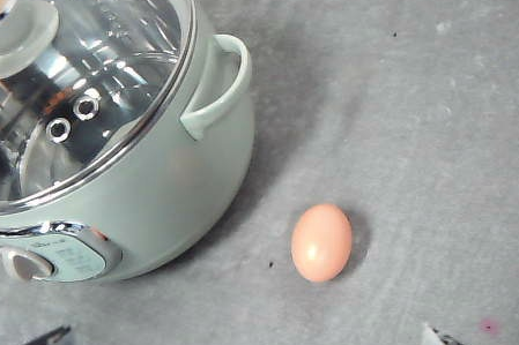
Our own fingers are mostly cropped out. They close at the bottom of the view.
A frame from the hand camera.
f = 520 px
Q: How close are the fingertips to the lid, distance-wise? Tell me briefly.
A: 390 mm from the fingertips.
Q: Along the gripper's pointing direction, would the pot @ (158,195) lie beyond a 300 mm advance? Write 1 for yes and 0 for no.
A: 0
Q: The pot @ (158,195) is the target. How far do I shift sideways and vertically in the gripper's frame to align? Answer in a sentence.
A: To center the pot @ (158,195) on the tool axis, the gripper moves 66 mm to the left and 26 mm down.
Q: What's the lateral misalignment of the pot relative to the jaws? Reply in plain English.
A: 66 mm to the left to line up with the pot.
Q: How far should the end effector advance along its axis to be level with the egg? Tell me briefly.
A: Around 214 mm forward.
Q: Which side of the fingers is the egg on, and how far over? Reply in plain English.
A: 43 mm to the right to line up with the egg.
